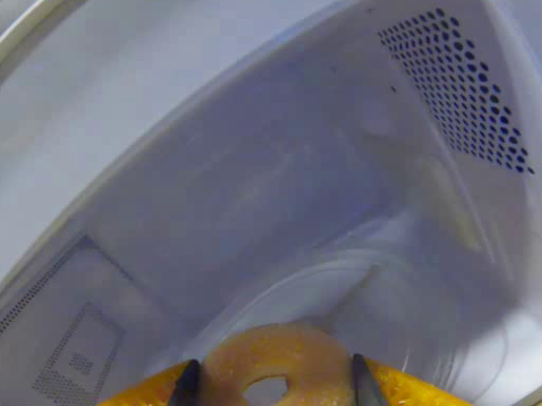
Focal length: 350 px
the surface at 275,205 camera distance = 29.1 cm
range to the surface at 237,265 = 31.1 cm
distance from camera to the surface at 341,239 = 29.5 cm
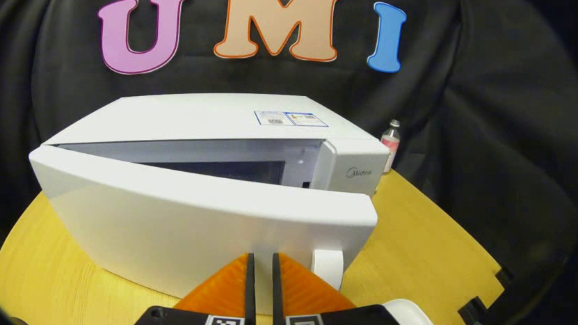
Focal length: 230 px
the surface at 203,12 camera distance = 42.8 cm
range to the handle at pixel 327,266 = 13.3 cm
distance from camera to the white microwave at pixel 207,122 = 24.1 cm
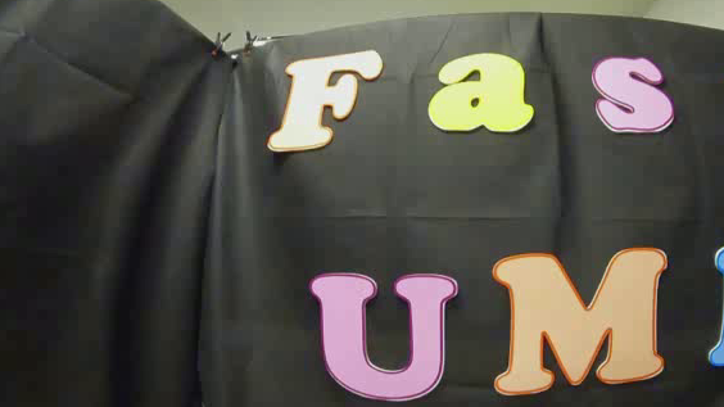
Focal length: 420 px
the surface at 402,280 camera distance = 77.9 cm
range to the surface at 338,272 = 83.3 cm
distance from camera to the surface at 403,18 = 104.0 cm
